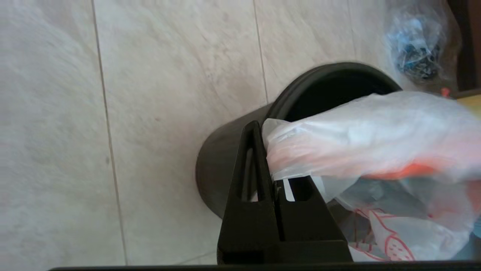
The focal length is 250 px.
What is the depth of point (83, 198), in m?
0.364
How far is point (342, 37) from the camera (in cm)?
62.9
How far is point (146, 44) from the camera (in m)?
0.410
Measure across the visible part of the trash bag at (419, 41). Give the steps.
Actual size: about 20.8 cm
Endpoints: (389, 44), (460, 38)
Size in pixels = sqrt((460 - 389)^2 + (44 - 38)^2) = 71 px
